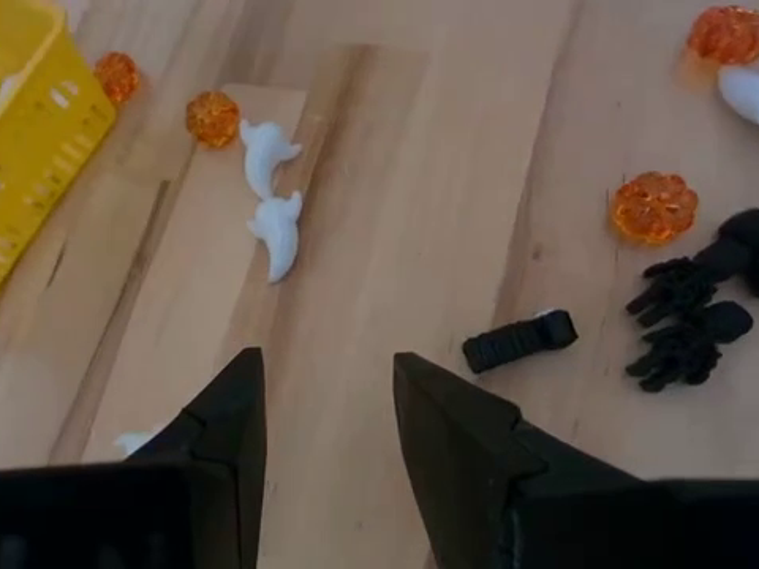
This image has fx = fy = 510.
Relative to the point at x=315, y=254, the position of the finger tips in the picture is lower.
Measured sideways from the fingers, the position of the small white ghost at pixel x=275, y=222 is 1 inch to the left.
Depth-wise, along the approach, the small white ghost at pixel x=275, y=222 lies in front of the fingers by 4 inches.
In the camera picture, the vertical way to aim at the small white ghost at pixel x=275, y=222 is up.
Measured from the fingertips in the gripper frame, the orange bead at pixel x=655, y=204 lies 4 inches to the right, 1 inch up and 2 inches forward.
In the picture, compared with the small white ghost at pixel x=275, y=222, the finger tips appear lower.
